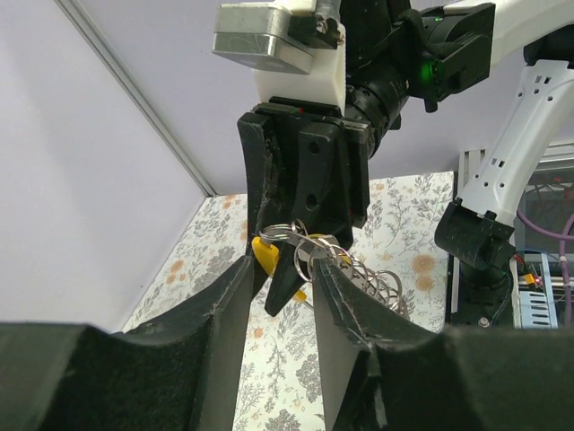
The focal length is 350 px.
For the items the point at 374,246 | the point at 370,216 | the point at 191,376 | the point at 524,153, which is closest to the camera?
the point at 191,376

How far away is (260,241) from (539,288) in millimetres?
484

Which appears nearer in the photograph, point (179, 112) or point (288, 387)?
point (288, 387)

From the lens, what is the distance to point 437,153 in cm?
77.2

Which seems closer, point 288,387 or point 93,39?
point 288,387

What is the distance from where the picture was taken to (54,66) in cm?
74.8

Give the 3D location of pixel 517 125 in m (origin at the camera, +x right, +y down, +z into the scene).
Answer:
(0.273, -0.113, 0.411)

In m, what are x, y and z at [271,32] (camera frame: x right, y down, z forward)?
(-0.008, -0.085, 0.157)

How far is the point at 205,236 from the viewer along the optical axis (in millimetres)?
942

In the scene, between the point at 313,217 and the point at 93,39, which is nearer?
the point at 313,217

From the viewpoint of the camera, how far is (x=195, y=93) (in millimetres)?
858

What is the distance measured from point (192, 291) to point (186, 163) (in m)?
0.414

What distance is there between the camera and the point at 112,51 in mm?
840

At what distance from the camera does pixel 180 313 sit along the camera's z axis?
0.274 feet

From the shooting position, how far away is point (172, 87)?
0.865 meters

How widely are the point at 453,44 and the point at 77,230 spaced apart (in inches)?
31.68

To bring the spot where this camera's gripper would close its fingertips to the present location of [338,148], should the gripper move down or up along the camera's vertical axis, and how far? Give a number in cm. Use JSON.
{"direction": "up", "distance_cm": 5.7}

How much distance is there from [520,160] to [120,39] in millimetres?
856

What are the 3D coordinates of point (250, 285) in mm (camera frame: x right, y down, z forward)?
(-16, 28, 147)

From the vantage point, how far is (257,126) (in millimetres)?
202

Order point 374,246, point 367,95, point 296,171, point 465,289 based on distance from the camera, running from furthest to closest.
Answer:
point 374,246
point 465,289
point 367,95
point 296,171

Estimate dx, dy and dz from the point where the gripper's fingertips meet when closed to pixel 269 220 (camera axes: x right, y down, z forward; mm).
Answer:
(-9, -19, 78)

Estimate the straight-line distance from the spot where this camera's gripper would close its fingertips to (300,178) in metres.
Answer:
0.068

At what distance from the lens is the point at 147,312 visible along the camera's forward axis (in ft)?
2.723

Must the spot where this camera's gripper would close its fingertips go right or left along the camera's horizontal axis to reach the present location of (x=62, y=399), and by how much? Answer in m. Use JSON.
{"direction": "left", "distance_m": 0.018}

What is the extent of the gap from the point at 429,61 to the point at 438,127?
0.522m

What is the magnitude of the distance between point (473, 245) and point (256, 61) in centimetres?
38.0
